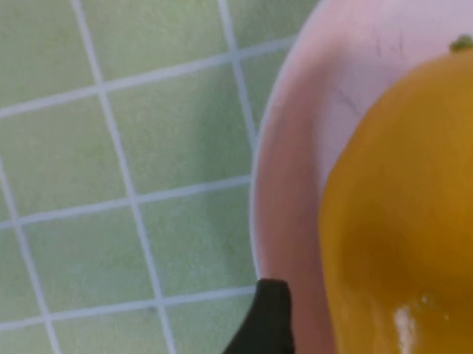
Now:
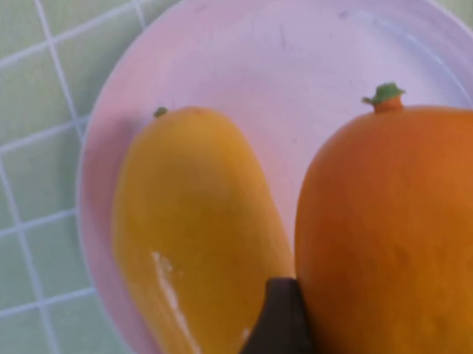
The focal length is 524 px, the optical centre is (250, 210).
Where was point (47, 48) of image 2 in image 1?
out of view
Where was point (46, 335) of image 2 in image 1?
[163, 343]
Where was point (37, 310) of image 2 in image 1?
[151, 310]
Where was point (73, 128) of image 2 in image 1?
[228, 64]
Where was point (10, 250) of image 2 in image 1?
[116, 229]
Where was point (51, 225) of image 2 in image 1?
[182, 200]
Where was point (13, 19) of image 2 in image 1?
out of view
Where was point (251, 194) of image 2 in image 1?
out of view
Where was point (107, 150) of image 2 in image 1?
[297, 102]
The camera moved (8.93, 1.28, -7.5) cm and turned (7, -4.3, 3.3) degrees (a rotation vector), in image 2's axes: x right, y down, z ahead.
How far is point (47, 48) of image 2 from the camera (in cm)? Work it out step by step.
Match in image 1: out of view, so can't triangulate
Depth ≈ 25.5 cm
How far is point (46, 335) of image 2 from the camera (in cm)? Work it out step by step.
Match in image 1: (163, 343)
Lens distortion: small
With the camera's turn undone = (163, 343) rotated by (-7, 4.3, -3.3) degrees = (210, 416)
Parallax in x = 210 - 46 = 164 px
Pixels from centre = 210 - 250 = -40 px
Depth = (focal length · move right - pixels from centre · move ahead) / parallax = (524 · 8.93 - (-40) · (-7.5)) / 164 = (4679.32 - 300) / 164 = 4379.32 / 164 = 26.7 cm
